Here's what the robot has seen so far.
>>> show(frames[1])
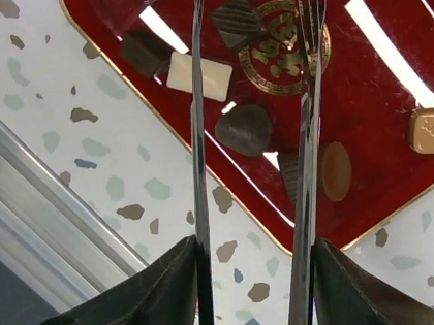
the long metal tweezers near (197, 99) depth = 25 centimetres
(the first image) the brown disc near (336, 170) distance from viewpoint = 24 centimetres
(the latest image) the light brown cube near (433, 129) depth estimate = 23 centimetres
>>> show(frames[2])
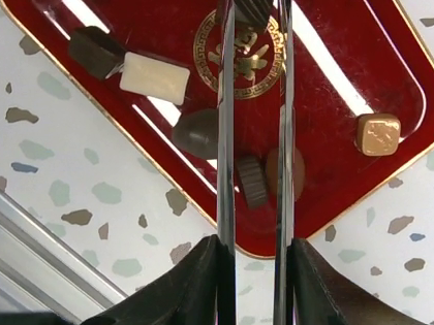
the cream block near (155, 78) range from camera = 24 centimetres
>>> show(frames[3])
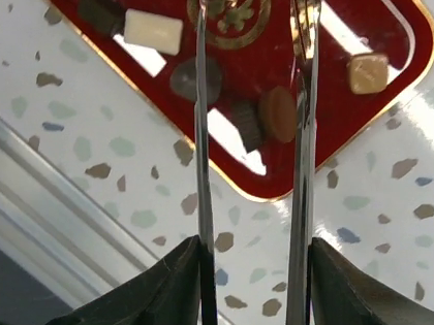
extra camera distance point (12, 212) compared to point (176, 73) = 6 centimetres
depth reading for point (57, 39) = 30 centimetres
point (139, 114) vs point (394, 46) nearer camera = point (394, 46)
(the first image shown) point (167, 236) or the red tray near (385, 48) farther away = point (167, 236)
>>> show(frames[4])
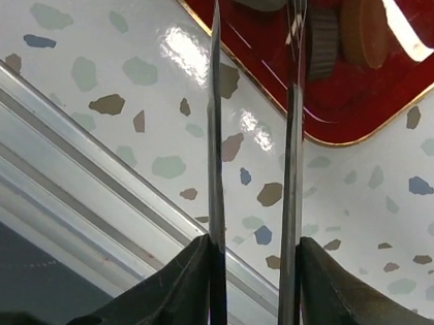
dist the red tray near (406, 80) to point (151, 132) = 15 centimetres
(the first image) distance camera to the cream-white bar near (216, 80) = 24 centimetres
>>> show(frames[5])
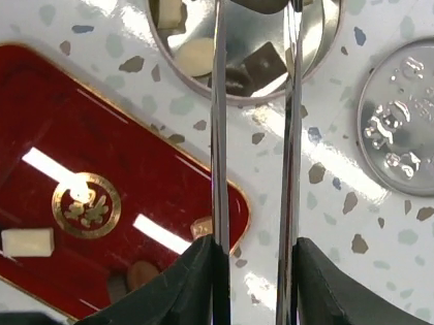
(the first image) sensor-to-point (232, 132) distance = 24 centimetres
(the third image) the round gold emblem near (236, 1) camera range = 28 centimetres
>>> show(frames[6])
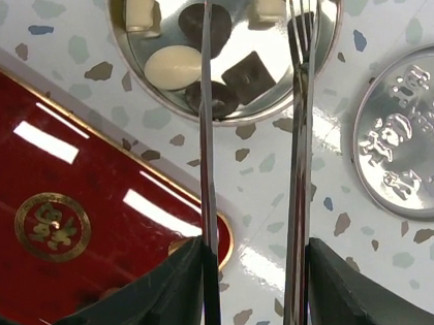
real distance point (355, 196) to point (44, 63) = 25 centimetres
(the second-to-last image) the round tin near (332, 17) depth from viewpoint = 32 centimetres
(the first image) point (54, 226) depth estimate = 31 centimetres
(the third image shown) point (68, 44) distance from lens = 30 centimetres
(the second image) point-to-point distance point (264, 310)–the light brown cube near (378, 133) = 16 centimetres
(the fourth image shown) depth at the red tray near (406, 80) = 22 centimetres
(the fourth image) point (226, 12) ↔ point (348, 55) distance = 7 centimetres
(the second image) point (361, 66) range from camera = 25 centimetres
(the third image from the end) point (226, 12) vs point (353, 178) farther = point (353, 178)
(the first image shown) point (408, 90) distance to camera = 24 centimetres
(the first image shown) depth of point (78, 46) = 27 centimetres
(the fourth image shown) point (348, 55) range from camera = 20 centimetres
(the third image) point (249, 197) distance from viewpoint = 29 centimetres
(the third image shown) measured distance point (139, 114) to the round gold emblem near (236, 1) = 10 centimetres
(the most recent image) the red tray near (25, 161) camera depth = 31 centimetres
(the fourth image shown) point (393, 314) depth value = 7 centimetres
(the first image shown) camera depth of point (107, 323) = 7 centimetres
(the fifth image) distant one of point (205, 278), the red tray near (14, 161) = the red tray near (14, 161)
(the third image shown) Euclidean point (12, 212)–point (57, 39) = 14 centimetres
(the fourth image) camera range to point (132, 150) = 25 centimetres
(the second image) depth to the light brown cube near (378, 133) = 25 centimetres
